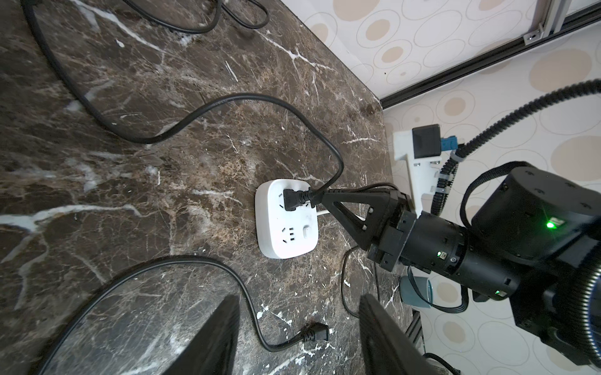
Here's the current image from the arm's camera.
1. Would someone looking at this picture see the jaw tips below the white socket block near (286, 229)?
Yes.
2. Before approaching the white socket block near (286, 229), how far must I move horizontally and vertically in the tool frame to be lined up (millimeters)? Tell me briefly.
Move the gripper 14 mm left and 80 mm down.
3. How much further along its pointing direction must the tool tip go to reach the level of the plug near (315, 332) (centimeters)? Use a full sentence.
The forward distance from the fingertips along the gripper's axis to the plug near (315, 332) is 12.0 cm.
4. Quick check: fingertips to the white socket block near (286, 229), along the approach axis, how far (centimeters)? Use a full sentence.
The along-axis distance from the fingertips to the white socket block near (286, 229) works out to 15.7 cm.
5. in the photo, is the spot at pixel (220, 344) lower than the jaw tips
Yes.
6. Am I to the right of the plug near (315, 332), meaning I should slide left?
no
